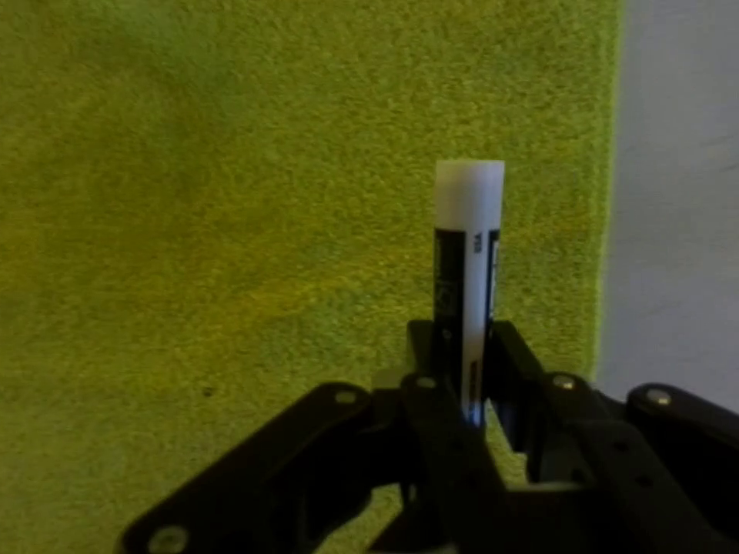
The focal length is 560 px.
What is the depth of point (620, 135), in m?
0.202
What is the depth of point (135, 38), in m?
0.212
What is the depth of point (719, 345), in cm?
21.2
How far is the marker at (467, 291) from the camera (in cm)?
15.2
